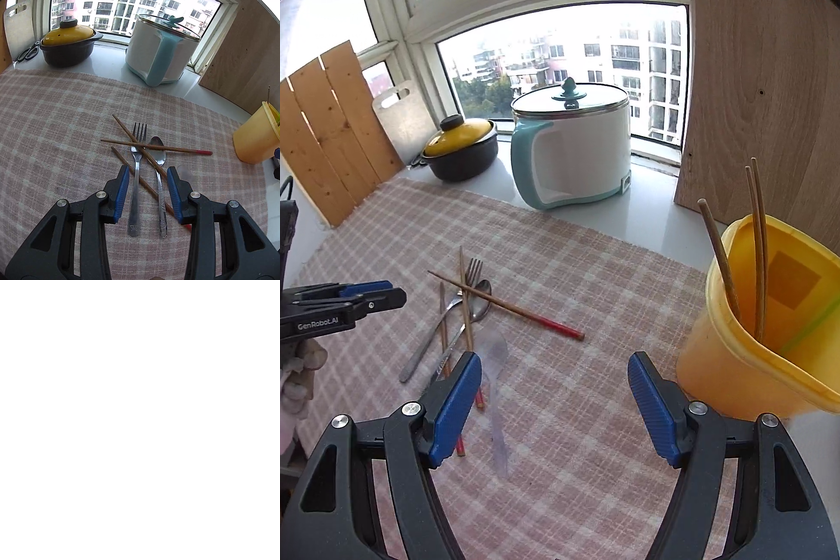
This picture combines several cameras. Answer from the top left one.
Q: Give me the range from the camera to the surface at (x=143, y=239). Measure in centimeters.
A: 15cm
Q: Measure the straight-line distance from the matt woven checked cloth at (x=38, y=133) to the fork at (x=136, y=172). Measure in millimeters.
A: 181mm
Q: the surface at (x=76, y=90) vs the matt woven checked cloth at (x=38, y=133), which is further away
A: the surface at (x=76, y=90)
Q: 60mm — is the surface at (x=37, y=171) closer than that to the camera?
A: no
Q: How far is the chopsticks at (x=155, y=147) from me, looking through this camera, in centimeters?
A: 22cm
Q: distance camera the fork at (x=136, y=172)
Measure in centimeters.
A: 20cm
